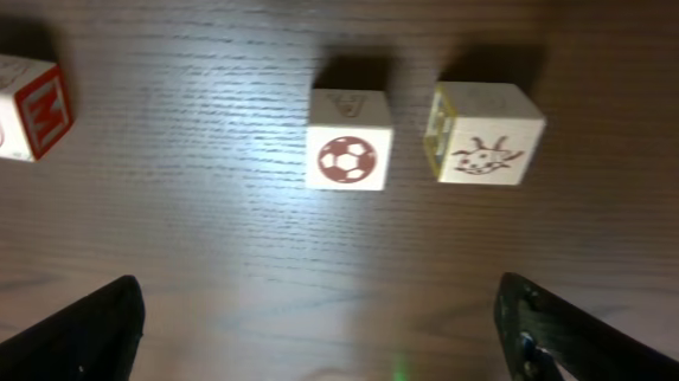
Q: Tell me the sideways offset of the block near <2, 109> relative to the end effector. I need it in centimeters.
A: left by 10.9 cm
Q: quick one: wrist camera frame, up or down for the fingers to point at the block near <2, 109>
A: up
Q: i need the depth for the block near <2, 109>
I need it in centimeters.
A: 13.4 cm
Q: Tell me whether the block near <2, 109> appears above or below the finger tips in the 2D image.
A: above
